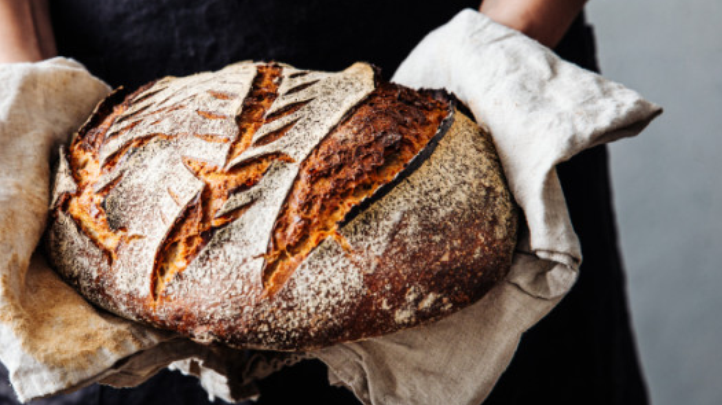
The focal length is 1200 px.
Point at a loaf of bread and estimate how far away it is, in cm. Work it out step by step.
Location: (281, 206)
Edge pixels: (54, 206), (516, 210)
Size in pixels = sqrt((516 - 54)^2 + (210 - 206)^2) = 462 px
Physical size: about 28.5 cm
Depth = focal length * physical size / size in pixels = 1200 * 28.5 / 462 = 74.0 cm
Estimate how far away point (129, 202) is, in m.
0.758
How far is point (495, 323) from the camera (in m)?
0.779
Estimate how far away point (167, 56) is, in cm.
100.0
